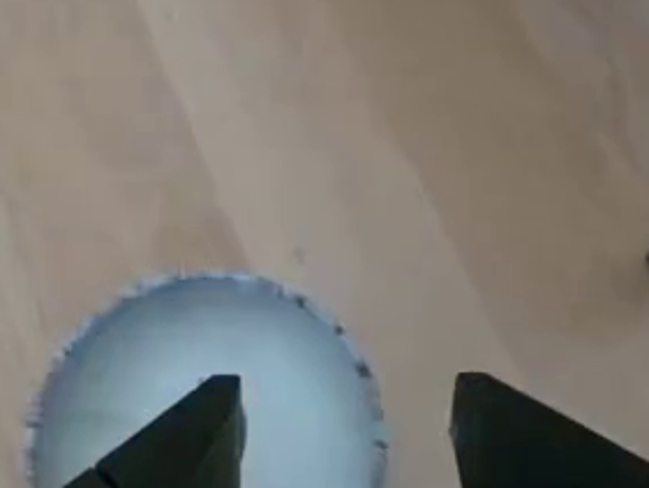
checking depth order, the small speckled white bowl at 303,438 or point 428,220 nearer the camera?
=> the small speckled white bowl at 303,438
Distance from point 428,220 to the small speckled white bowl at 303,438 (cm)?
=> approximately 7.6 cm
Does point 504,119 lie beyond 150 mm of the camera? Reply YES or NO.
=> YES
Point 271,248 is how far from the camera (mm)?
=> approximately 177 mm
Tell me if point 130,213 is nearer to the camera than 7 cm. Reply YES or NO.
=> NO
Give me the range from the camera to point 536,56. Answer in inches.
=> approximately 8.2 in
